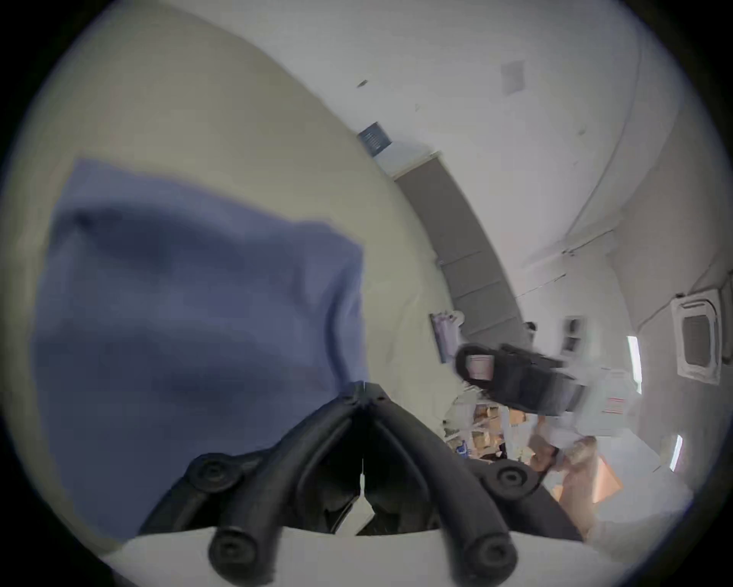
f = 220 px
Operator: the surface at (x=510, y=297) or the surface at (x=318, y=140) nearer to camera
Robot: The surface at (x=318, y=140), I think.
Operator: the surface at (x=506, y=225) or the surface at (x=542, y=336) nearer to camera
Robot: The surface at (x=506, y=225), I think.
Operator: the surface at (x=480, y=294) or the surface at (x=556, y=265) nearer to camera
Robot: The surface at (x=480, y=294), I think.
